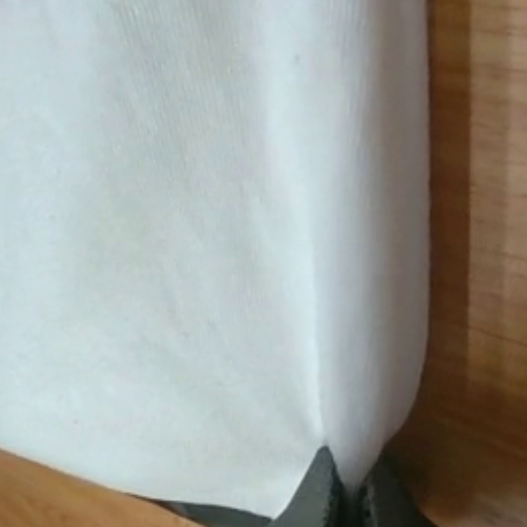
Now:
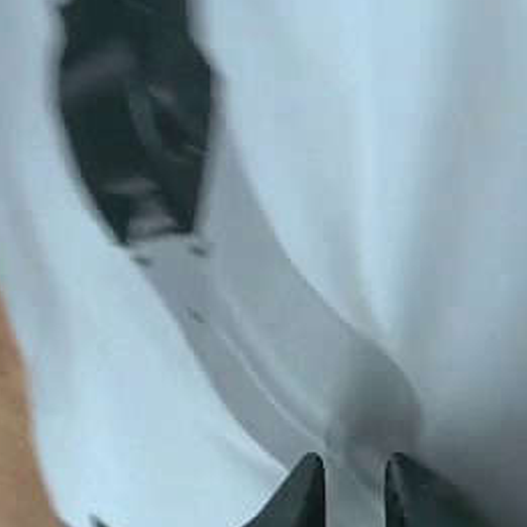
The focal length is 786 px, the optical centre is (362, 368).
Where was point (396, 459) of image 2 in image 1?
moved
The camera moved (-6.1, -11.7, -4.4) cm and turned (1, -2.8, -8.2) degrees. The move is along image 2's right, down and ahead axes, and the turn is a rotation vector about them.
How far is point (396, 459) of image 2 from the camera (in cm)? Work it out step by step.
Same point in image 1: it moved, so can't triangulate
Estimated depth: about 13.7 cm
